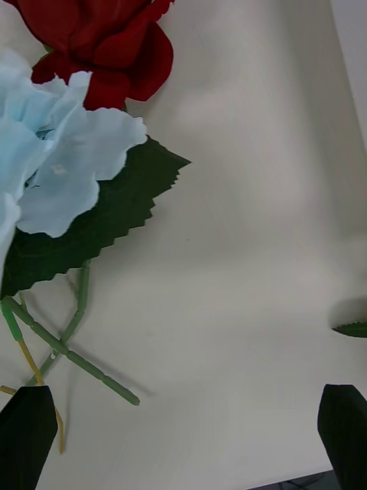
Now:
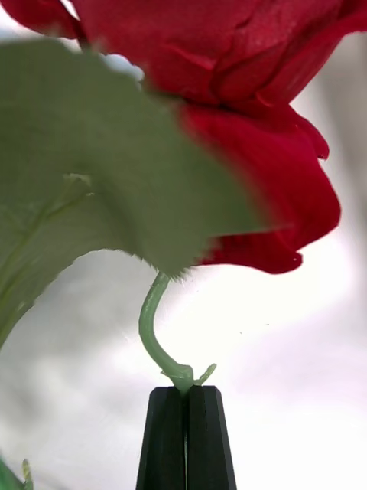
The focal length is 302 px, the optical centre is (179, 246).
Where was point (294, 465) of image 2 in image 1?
[236, 377]
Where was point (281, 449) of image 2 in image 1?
[224, 360]
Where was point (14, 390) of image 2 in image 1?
out of view
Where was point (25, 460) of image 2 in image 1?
out of view
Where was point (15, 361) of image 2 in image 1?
out of view
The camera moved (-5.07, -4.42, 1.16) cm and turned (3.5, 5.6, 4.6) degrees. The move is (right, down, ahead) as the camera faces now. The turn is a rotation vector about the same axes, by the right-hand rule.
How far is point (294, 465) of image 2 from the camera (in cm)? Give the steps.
In image 1: (236, 377)
Lens distortion: small
Corrected for the turn = (236, 377) rotated by (-3.5, -5.6, -4.6) degrees = (218, 393)
Parallax in x = 218 − 294 = -76 px
Pixels from centre = 218 − 179 = 39 px
Depth = (focal length × move right − pixels from centre × move ahead) / parallax = (302 × (-5.07) − 39 × 1.16) / (-76) = (-1531.14 − 45.24) / (-76) = -1576.38 / (-76) = 20.7 cm
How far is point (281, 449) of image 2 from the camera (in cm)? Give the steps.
In image 1: (224, 360)
Lens distortion: small
Corrected for the turn = (224, 360) rotated by (-3.5, -5.6, -4.6) degrees = (205, 377)
Parallax in x = 205 − 281 = -76 px
Pixels from centre = 205 − 179 = 26 px
Depth = (focal length × move right − pixels from centre × move ahead) / parallax = (302 × (-5.07) − 26 × 1.16) / (-76) = (-1531.14 − 30.16) / (-76) = -1561.3 / (-76) = 20.5 cm
